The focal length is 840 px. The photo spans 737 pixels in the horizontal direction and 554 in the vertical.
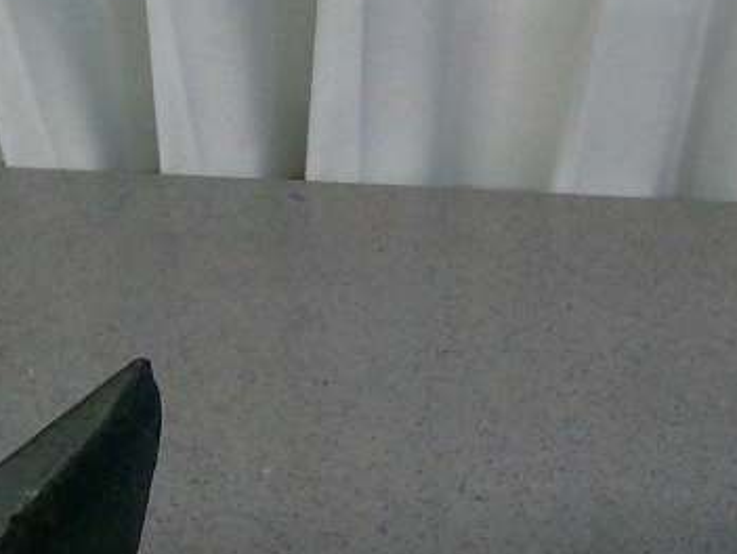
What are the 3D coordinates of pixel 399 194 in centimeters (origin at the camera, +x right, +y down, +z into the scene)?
(2.7, -6.9, 69.7)

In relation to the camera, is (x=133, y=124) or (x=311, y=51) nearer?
(x=311, y=51)

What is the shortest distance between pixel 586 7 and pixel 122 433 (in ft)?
1.922

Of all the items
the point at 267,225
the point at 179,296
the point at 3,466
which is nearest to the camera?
the point at 3,466

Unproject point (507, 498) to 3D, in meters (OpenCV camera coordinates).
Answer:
(0.070, 0.111, 0.429)

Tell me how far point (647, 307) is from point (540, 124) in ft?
0.615

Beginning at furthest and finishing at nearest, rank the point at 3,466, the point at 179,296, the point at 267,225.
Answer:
1. the point at 267,225
2. the point at 179,296
3. the point at 3,466

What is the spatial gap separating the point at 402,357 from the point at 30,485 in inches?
17.51

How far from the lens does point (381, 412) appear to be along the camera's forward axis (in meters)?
0.482

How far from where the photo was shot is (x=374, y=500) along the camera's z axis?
430 millimetres

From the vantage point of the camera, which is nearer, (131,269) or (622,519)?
(622,519)

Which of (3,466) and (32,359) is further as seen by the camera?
(32,359)

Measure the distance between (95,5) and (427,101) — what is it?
10.72 inches

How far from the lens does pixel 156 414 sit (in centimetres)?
10.6

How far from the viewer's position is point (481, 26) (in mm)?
621

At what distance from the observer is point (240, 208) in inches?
26.68

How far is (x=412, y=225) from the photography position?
0.653 m

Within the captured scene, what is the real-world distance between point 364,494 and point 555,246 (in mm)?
272

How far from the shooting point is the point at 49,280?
0.595m

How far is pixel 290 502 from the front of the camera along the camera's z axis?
0.430 metres

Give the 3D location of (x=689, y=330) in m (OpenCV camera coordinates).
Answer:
(0.209, 0.035, 0.537)

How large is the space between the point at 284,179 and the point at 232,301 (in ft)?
0.622

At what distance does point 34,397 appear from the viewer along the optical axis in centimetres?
49.5
